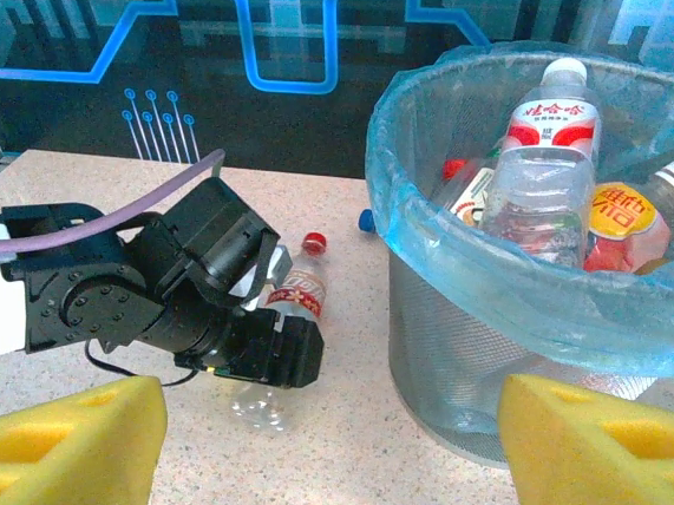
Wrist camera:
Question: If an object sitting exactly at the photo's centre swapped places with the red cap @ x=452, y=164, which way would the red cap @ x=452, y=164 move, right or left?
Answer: left

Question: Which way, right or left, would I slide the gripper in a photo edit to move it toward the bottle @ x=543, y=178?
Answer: right

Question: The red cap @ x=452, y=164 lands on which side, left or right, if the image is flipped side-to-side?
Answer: left

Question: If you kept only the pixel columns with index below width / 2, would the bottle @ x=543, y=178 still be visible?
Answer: no

